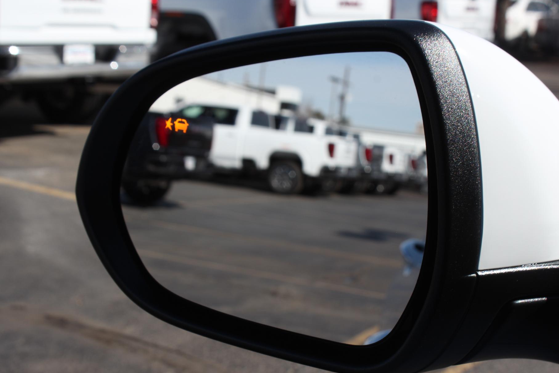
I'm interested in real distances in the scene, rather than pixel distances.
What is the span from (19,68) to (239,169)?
3.03 m

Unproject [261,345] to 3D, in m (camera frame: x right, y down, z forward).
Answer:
(-0.03, 0.29, 1.20)

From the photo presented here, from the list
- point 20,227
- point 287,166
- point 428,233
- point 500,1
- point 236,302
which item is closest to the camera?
point 428,233

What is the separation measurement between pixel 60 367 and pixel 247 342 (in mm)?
2429

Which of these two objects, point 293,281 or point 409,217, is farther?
point 409,217

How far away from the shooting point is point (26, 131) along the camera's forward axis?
1091 centimetres

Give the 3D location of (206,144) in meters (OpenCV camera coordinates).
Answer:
(-0.50, -0.29, 4.52)

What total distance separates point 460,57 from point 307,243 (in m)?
5.80

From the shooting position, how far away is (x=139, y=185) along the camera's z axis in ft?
22.2

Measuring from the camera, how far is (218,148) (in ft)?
16.6

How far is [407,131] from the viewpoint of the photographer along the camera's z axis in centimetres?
133

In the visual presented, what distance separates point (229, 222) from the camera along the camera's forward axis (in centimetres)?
737

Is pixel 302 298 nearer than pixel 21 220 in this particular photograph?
Yes

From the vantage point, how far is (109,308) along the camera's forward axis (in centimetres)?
415

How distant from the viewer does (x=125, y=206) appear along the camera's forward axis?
748 cm

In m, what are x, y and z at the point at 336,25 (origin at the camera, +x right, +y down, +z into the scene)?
(0.10, -0.28, 1.14)

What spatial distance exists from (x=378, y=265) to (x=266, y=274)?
4.07 feet

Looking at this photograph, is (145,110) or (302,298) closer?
(145,110)

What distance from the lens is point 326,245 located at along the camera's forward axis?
6.78 meters

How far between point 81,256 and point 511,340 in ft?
15.0

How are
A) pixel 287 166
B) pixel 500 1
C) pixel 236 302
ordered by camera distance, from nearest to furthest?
pixel 236 302 < pixel 287 166 < pixel 500 1

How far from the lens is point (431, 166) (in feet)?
3.27

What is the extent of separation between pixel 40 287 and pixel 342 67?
366cm
